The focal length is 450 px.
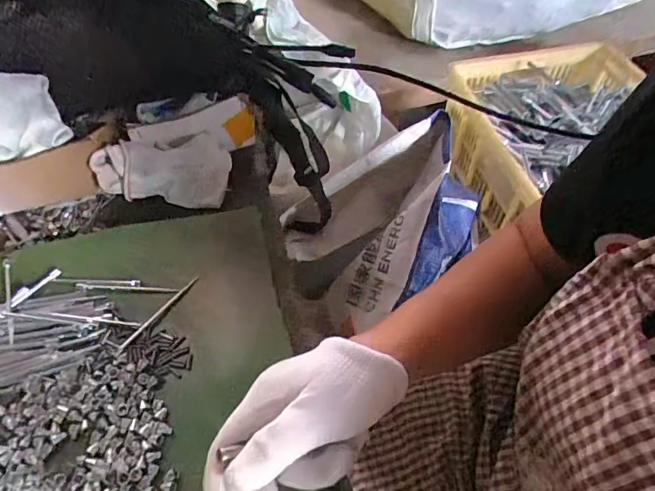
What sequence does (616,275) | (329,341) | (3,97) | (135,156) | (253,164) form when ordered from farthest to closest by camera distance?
(253,164)
(135,156)
(3,97)
(329,341)
(616,275)

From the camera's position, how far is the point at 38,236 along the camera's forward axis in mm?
427

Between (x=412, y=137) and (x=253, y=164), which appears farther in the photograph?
(x=412, y=137)

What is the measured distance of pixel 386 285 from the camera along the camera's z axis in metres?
0.57

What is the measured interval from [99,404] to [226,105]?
0.29 metres

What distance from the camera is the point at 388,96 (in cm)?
116.4

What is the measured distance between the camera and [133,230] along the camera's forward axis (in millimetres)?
424

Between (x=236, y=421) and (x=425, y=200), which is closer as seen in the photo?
(x=236, y=421)

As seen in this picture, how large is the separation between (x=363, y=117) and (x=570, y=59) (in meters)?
0.42

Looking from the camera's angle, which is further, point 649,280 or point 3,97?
point 3,97

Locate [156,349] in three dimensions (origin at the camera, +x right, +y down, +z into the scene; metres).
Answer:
(-0.133, 0.081, 0.350)

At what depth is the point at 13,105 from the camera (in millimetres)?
361

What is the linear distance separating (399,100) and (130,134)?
2.977 feet

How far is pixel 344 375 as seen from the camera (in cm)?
25.2

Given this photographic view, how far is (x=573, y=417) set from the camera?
0.776 ft

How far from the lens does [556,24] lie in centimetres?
125.7

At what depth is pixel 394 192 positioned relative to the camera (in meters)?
0.66

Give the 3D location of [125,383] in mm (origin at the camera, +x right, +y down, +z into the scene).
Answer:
(-151, 103, 335)

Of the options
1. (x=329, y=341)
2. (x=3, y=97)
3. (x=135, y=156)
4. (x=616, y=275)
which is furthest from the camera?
(x=135, y=156)

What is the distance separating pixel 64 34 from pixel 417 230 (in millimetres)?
420

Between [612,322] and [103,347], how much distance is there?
348 millimetres

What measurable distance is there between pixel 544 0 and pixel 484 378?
1124 mm

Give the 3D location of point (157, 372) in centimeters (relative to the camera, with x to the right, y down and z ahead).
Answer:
(-12.9, 9.6, 34.1)
